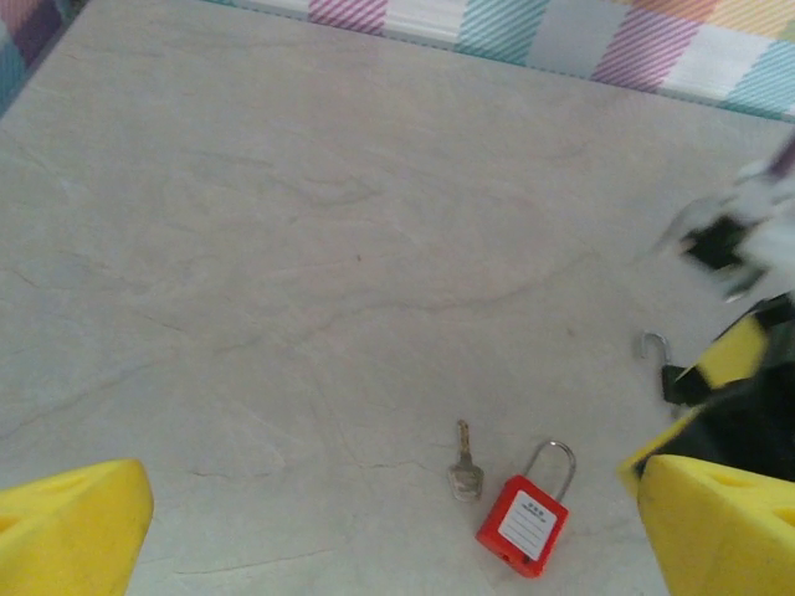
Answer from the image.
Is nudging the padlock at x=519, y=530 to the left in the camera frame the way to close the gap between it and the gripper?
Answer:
yes
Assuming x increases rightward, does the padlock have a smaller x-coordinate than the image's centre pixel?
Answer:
no
